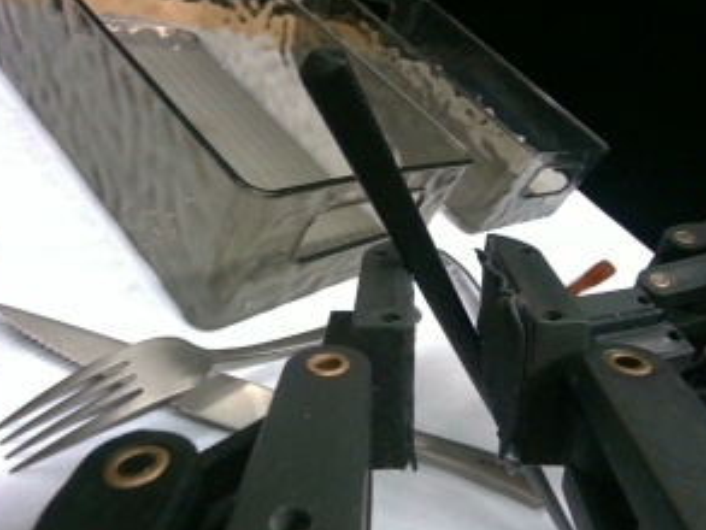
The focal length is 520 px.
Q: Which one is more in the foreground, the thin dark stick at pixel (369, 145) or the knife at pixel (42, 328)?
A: The thin dark stick.
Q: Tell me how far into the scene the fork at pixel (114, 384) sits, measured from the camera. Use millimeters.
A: 176 mm.
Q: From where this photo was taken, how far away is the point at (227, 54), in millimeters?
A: 396 mm.
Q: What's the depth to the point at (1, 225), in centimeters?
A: 22.2 cm.
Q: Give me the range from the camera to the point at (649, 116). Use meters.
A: 1.003 m.
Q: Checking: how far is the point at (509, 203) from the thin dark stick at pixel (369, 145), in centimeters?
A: 32.3 cm.
